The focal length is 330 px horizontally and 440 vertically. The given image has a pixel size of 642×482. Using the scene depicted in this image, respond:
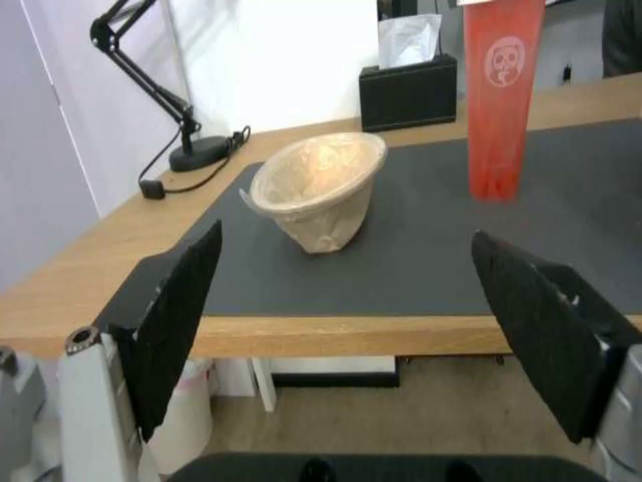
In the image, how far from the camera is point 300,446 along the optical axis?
1.119 meters

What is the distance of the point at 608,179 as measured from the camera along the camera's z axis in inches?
15.25

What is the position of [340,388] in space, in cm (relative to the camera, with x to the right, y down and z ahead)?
(7.2, 41.9, 125.2)

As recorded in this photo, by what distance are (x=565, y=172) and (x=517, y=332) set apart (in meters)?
0.417

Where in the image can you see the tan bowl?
(322,189)

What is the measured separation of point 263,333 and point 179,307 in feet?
0.682

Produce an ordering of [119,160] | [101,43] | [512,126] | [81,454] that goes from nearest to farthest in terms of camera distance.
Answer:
[81,454], [512,126], [101,43], [119,160]

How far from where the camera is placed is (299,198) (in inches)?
16.41

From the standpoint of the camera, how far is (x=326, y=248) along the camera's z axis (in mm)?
362

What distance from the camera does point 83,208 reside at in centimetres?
99.9

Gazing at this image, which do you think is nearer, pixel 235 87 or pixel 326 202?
pixel 326 202

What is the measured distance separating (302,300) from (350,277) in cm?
5.1

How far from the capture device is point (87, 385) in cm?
6.7

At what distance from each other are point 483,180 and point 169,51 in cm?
82.5

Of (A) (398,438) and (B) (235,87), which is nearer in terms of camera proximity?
(B) (235,87)

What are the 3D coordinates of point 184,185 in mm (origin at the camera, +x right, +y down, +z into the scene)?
(-279, -89, 665)

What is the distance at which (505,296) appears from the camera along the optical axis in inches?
4.11

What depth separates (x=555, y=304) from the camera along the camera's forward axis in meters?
0.084
